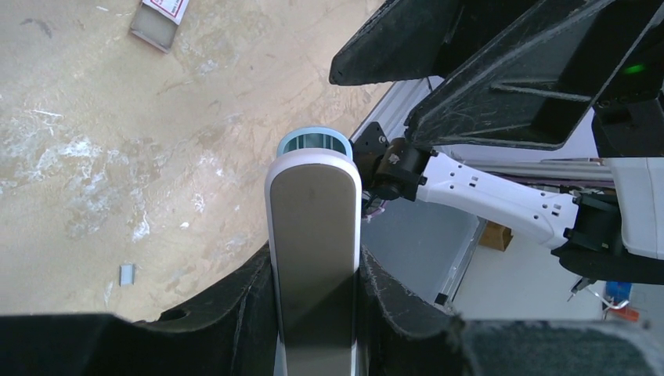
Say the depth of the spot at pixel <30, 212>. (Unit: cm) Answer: The depth is 30.4 centimetres.
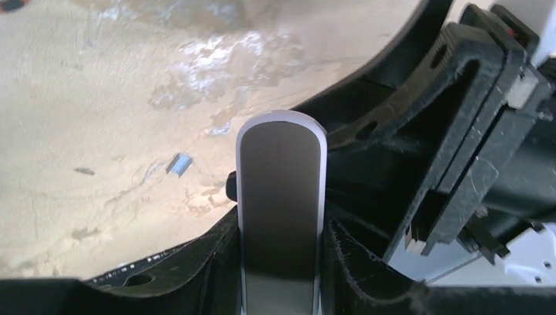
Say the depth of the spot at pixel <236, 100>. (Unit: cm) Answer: The depth is 28.3 centimetres.
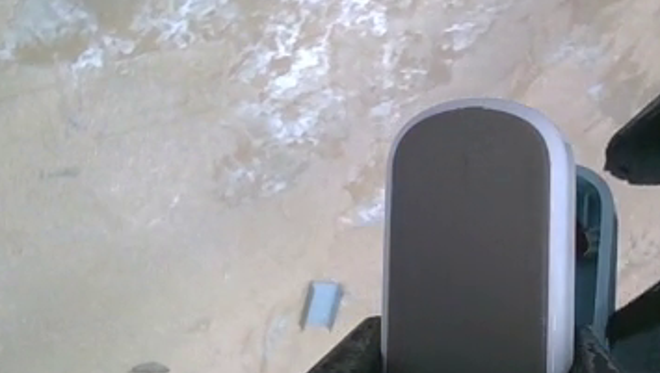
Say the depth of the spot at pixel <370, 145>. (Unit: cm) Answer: The depth is 33.1 centimetres.
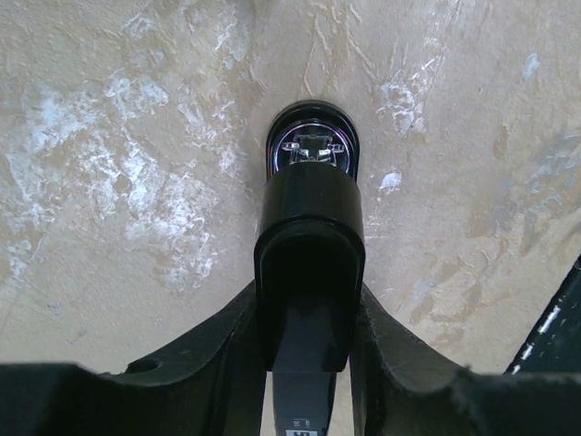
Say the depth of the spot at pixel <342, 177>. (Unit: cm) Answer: The depth is 10.8 centimetres.
